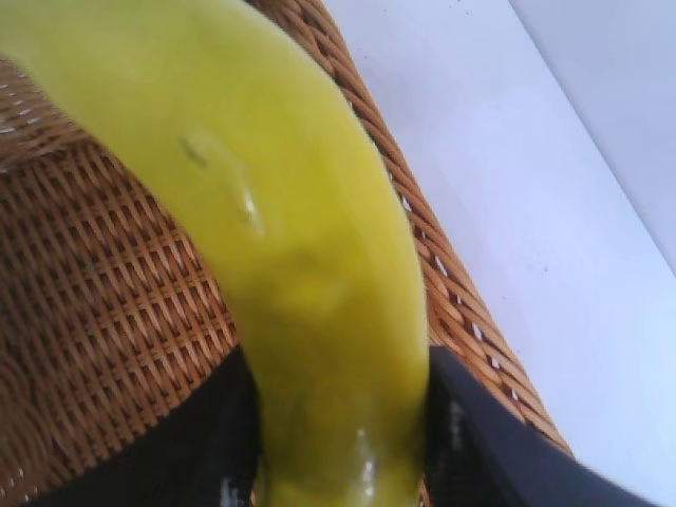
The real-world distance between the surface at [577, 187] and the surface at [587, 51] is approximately 3 inches.
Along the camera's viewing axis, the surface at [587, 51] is 12 inches out.
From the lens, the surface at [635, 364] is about 11 inches away.
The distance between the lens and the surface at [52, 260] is 8 inches.
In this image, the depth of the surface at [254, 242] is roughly 3 inches.
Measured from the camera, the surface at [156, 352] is 9 inches away.
